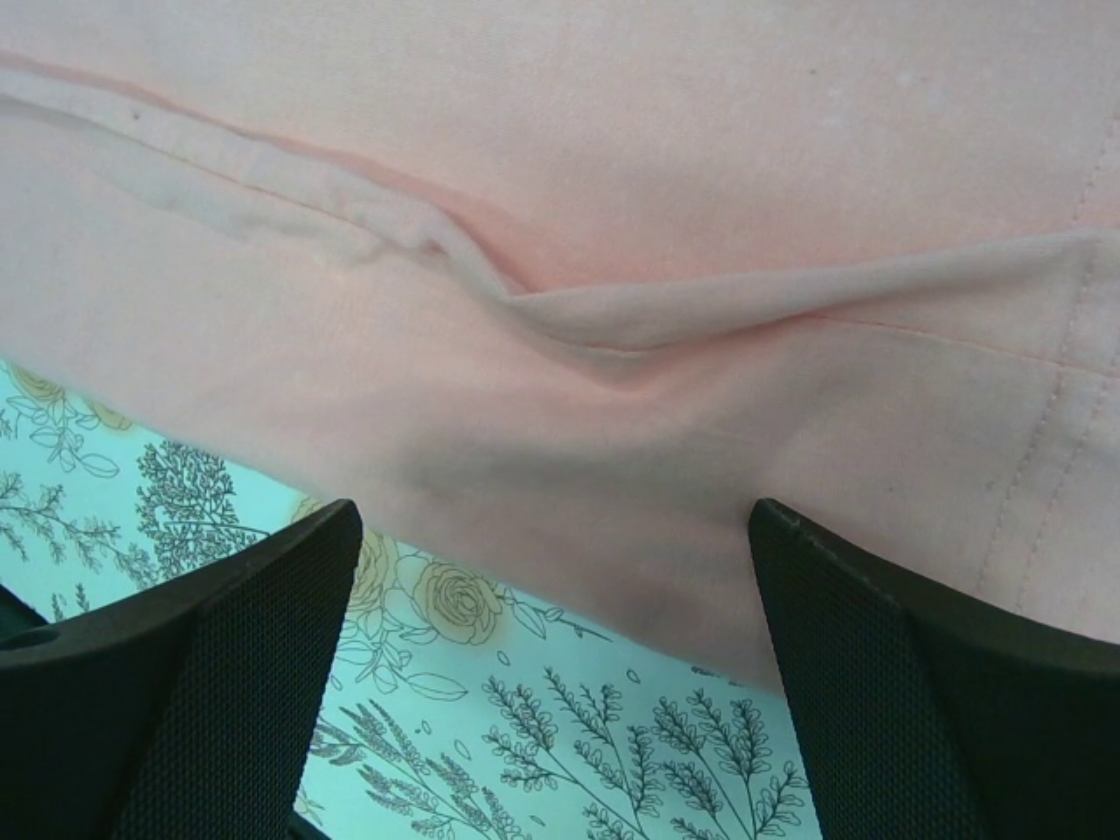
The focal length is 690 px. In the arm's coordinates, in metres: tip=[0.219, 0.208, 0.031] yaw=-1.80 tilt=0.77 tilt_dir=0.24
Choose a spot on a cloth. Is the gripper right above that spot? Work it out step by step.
Cloth: pixel (553, 280)
Spot straight below the gripper: (588, 492)
Error right in the picture ≈ -0.010 m
Error up in the picture ≈ 0.050 m
Picture right, in the arm's axes = (cos(yaw), sin(yaw)) = (cos(-1.80), sin(-1.80)) = (-0.227, -0.974)
Picture up, in the arm's axes = (-sin(yaw), cos(yaw)) = (0.974, -0.227)
Move = error right × picture right + error up × picture up = -0.010 × (-0.227, -0.974) + 0.050 × (0.974, -0.227) = (0.051, -0.002) m
Goal = tip + move = (0.219, 0.208) + (0.051, -0.002) = (0.270, 0.206) m
Length of the move = √(0.051² + (-0.002)²) = 0.051 m
Lined up (within 0.02 m)? 0.051 ≥ 0.02, so no
